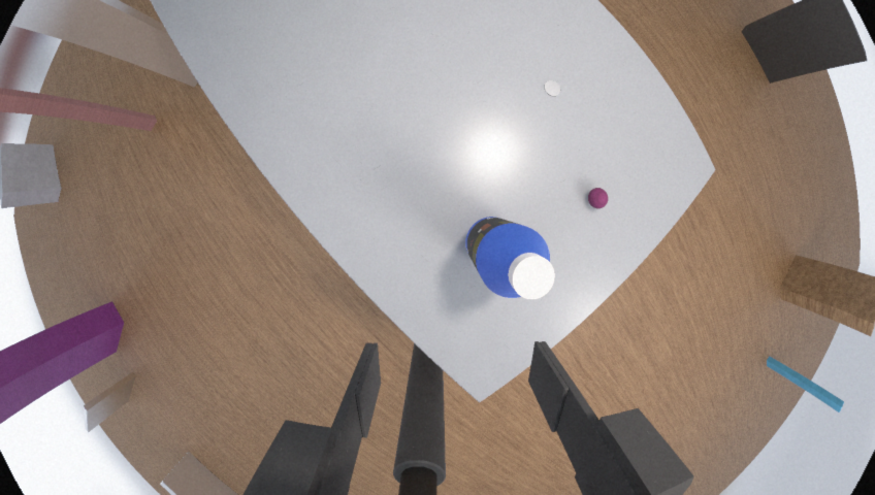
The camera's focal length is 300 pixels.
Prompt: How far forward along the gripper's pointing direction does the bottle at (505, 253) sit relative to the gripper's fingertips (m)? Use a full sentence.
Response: The approach-axis offset between the TCP and the bottle at (505, 253) is 0.110 m.

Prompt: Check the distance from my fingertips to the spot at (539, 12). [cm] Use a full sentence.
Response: Measured from the fingertips, the spot at (539, 12) is 44.0 cm away.

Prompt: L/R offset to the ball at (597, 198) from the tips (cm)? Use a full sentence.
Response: I need to move sideways to line up with the ball at (597, 198), and the move is 19.0 cm to the right.

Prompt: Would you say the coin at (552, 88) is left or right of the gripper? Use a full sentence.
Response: To center on the coin at (552, 88), the arm must translate right.

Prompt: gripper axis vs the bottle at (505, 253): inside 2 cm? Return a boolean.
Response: false

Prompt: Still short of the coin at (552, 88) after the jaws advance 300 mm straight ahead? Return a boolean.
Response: false

